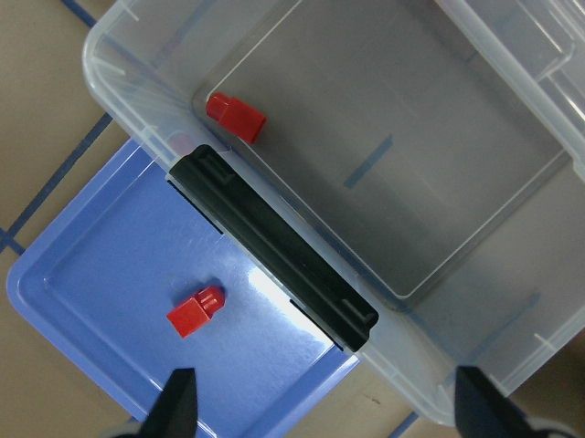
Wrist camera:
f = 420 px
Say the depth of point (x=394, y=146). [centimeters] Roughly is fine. 45 cm
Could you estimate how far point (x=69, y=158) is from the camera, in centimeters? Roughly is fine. 46 cm
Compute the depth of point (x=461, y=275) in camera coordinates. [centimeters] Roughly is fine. 47 cm
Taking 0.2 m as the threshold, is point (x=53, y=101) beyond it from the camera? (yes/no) Yes
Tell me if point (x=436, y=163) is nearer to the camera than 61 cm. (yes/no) Yes
